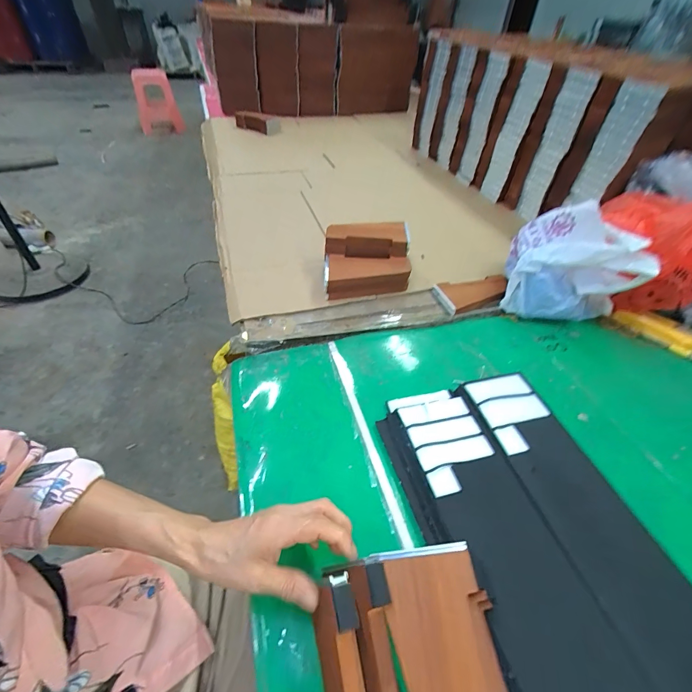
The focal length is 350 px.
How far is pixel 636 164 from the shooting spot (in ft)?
2.212

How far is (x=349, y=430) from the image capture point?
1.450 feet

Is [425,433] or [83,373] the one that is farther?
[83,373]

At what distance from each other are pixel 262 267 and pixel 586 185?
70.1cm

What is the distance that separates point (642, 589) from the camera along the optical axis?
31.6 centimetres

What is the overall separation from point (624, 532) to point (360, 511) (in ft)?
0.876

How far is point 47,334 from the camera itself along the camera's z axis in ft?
4.935

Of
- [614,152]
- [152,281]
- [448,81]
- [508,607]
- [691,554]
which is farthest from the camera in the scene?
[152,281]

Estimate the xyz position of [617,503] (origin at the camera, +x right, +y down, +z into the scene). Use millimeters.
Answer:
(292, 169, 376)

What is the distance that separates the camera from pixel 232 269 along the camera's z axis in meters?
0.674

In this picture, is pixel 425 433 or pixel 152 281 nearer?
pixel 425 433

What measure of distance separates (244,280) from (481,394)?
1.515 ft

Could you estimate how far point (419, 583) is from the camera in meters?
0.273

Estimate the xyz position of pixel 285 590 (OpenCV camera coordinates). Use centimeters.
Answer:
(-4.7, 18.9, 27.1)

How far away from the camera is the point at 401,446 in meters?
0.410

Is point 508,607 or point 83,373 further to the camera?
point 83,373

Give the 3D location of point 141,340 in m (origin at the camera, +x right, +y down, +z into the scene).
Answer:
(-0.864, -0.021, 1.484)

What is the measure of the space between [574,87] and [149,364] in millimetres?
1562

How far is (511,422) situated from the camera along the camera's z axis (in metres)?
0.440

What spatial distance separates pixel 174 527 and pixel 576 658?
0.338 m

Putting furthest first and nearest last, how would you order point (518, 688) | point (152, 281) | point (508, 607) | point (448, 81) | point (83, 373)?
1. point (152, 281)
2. point (83, 373)
3. point (448, 81)
4. point (508, 607)
5. point (518, 688)

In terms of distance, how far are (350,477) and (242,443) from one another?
136mm

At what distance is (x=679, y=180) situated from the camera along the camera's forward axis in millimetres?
637
